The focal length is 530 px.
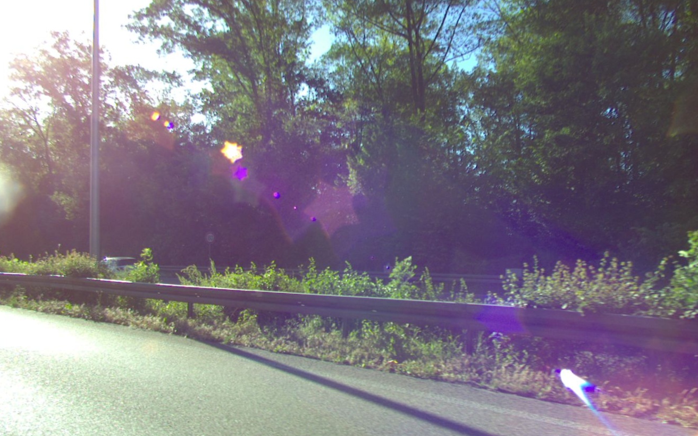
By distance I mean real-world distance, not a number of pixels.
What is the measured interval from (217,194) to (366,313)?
30.7 meters

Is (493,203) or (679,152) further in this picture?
(493,203)

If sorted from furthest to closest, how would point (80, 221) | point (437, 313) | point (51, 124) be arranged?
point (51, 124), point (80, 221), point (437, 313)

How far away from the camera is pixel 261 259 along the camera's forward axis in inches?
1349

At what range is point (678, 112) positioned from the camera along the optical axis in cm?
2007

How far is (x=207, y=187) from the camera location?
3584cm

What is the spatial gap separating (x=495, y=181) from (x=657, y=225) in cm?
673

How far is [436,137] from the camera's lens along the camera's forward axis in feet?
91.7

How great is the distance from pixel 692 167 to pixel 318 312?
55.3ft

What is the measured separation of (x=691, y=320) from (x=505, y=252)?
21.2m

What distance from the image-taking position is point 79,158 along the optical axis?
5738 centimetres

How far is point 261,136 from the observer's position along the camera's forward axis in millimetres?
40416

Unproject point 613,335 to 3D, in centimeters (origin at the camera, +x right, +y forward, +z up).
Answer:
(261, 519, -113)

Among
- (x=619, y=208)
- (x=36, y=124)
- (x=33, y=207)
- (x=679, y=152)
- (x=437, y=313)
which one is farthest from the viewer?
(x=36, y=124)

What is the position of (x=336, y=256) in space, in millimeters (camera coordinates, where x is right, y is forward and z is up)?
(-718, 30896, -2162)

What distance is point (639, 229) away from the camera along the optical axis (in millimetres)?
20640

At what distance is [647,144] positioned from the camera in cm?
2211

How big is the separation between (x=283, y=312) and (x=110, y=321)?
4.51 meters

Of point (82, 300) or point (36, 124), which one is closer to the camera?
point (82, 300)

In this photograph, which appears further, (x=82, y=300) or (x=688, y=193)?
(x=688, y=193)

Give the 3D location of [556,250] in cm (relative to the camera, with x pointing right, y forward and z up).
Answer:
(874, 2228, -132)

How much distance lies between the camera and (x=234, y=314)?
10.2 metres

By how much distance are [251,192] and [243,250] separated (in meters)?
4.48
